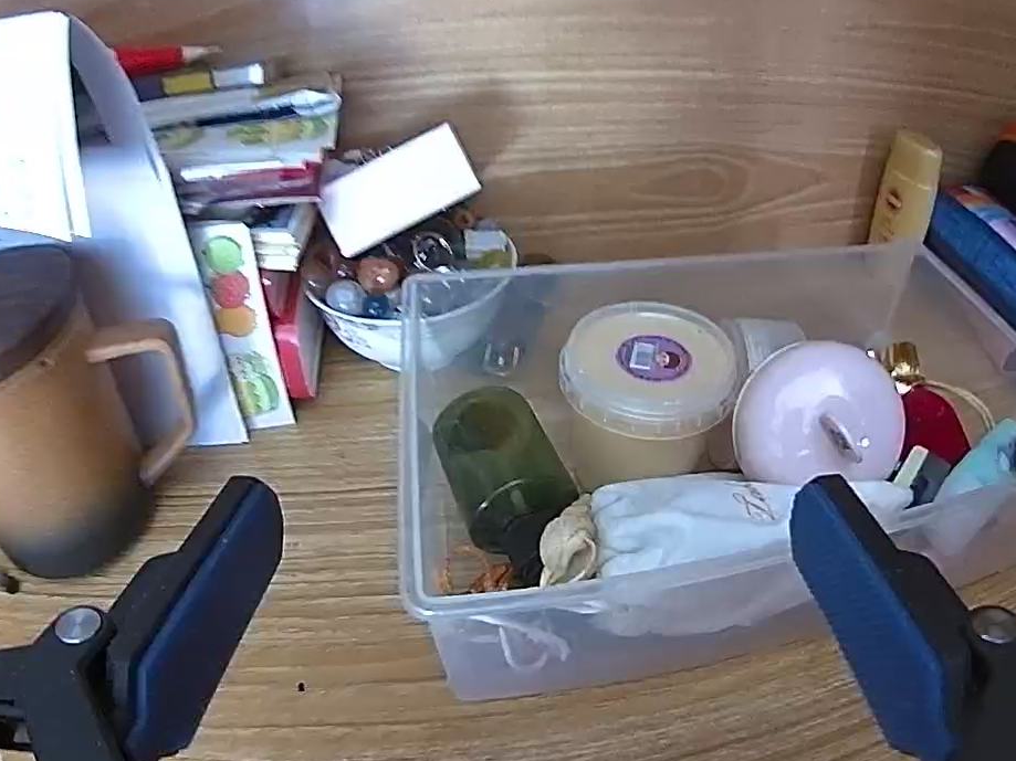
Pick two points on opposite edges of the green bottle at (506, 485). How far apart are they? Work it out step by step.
Physical size: about 4.0 cm
Edges: (460, 510), (560, 457)
Size in pixels = sqrt((560 - 460)^2 + (510 - 457)^2) = 113 px
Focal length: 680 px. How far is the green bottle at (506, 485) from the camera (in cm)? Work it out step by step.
Depth = focal length * physical size / size in pixels = 680 * 4.0 / 113 = 24.1 cm
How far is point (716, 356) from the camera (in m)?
0.256
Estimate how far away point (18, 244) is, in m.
0.222
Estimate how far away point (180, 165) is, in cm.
23.3
